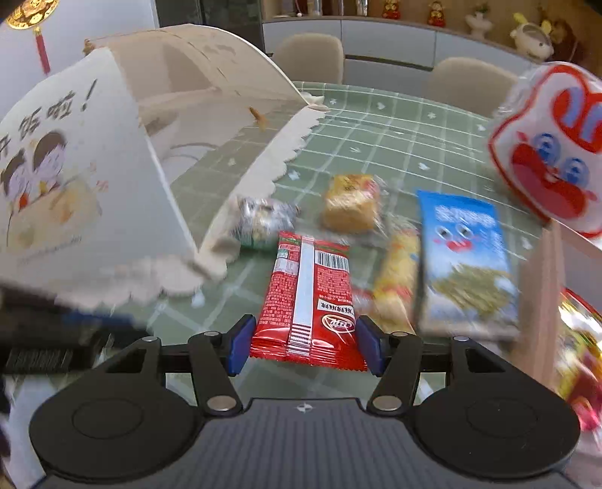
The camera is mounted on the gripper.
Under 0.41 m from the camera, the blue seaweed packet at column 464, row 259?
yes
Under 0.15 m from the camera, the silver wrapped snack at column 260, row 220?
no
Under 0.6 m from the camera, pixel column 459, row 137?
yes
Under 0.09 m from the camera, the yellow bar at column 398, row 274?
no
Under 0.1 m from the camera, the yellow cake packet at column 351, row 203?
no
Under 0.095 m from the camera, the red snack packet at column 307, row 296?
no
